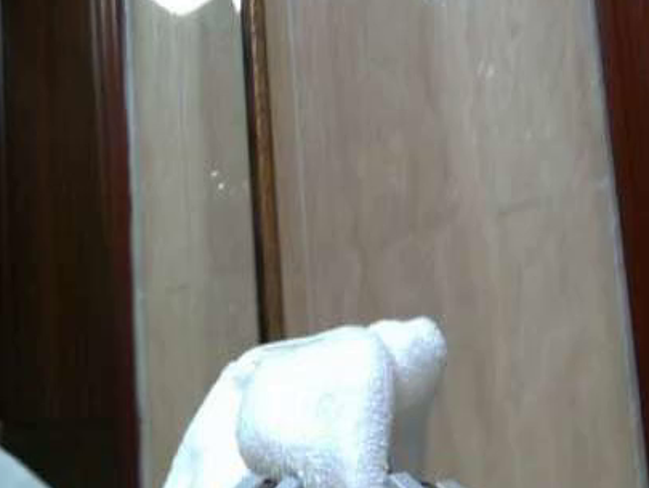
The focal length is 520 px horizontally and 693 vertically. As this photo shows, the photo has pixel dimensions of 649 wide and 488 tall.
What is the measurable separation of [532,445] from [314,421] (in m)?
0.464

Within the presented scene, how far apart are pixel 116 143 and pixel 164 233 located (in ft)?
0.636

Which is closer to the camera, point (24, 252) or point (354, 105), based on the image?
point (354, 105)

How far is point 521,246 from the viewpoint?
59.0 centimetres

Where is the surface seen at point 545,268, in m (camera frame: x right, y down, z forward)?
(0.243, 0.021, 0.575)

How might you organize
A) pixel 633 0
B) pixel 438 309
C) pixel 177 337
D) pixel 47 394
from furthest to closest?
pixel 47 394, pixel 177 337, pixel 438 309, pixel 633 0

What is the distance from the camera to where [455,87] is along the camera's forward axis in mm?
650

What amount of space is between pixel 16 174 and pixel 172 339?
55.9 cm

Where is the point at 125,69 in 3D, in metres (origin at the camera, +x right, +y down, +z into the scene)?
(-0.352, -0.230, 0.938)

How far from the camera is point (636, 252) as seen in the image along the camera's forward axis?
0.516 meters

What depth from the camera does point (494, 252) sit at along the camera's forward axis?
605 millimetres

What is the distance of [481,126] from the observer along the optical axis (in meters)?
0.628

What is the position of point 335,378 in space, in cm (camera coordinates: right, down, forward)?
(0.4, 3.7, 18.7)

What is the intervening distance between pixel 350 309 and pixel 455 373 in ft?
0.498

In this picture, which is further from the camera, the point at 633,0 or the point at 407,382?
the point at 633,0

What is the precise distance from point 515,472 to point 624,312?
0.559 ft

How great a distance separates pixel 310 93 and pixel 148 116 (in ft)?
1.009

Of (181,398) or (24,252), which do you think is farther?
(24,252)

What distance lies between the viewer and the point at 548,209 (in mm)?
581

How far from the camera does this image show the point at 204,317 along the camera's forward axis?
782 mm

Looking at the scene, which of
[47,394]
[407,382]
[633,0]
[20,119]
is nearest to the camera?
[407,382]

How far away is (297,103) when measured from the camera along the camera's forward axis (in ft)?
2.468

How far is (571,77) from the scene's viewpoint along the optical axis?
0.584 metres
